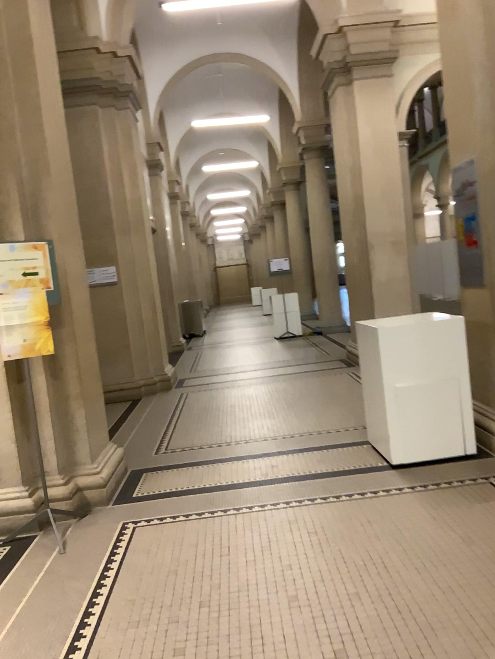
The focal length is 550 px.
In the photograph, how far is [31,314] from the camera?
3354 mm

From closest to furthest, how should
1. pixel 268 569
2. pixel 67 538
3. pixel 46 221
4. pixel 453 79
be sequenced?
pixel 268 569
pixel 67 538
pixel 46 221
pixel 453 79

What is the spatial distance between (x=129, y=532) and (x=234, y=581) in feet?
3.03

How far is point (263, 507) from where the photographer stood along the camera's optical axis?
3.43 meters

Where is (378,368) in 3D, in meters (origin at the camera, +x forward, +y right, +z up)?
(3.85, 0.91, -0.28)

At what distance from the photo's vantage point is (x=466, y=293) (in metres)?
4.28

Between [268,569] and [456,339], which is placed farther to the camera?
[456,339]

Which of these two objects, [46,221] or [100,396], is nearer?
[46,221]

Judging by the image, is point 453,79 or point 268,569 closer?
point 268,569

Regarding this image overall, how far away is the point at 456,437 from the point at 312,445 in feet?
3.77

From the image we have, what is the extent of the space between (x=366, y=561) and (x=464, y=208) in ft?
8.53

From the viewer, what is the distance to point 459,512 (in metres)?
3.07

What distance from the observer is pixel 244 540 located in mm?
3014

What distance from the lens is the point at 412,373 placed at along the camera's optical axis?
3.81 m

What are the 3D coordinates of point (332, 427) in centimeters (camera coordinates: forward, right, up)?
(489, 74, -88)

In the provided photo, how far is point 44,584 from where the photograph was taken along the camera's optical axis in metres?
2.79

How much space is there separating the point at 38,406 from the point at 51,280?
84 centimetres

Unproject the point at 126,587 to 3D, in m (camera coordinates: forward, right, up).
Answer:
(2.68, -0.59, -1.26)

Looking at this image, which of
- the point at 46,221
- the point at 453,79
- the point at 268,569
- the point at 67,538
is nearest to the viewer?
the point at 268,569

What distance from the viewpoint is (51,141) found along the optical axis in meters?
3.76

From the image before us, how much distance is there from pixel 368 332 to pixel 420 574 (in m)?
1.75

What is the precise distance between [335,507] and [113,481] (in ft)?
5.24

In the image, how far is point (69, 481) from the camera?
369 cm
